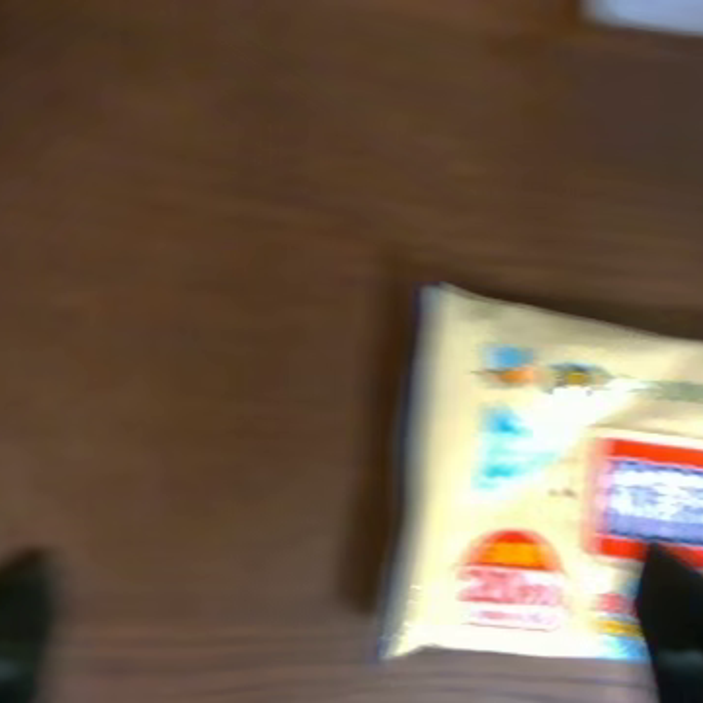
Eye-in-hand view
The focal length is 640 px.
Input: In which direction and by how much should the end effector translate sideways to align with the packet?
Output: Right 0.094 meters
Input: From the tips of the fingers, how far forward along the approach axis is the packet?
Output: Roughly 0.119 meters
